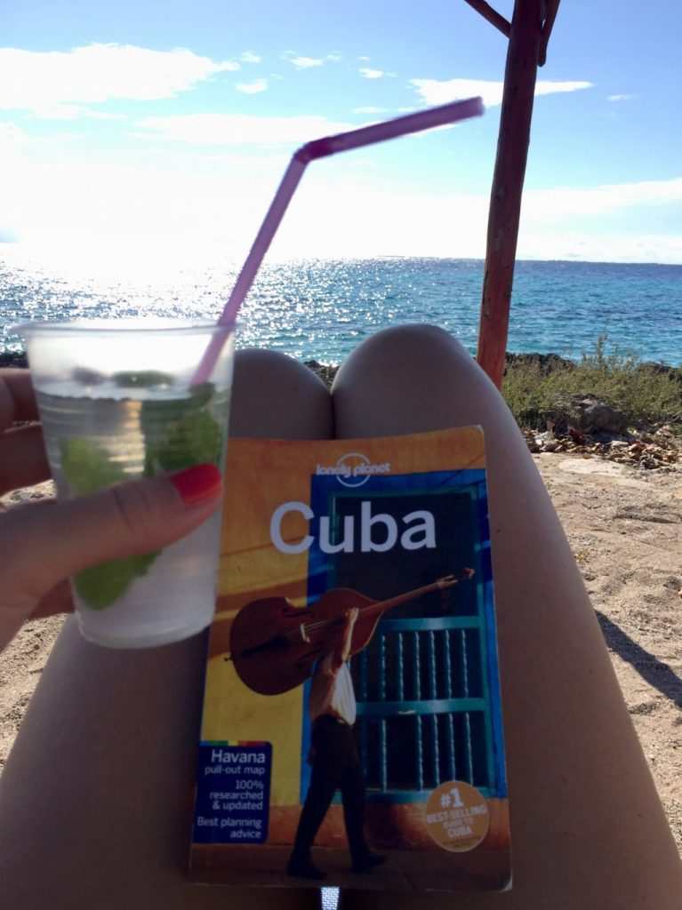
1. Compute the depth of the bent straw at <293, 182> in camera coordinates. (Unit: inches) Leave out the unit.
13.2
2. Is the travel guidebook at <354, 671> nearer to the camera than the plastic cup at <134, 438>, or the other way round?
plastic cup
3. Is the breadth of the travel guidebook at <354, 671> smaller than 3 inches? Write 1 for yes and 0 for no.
0
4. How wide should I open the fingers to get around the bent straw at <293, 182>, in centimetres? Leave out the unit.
0.4
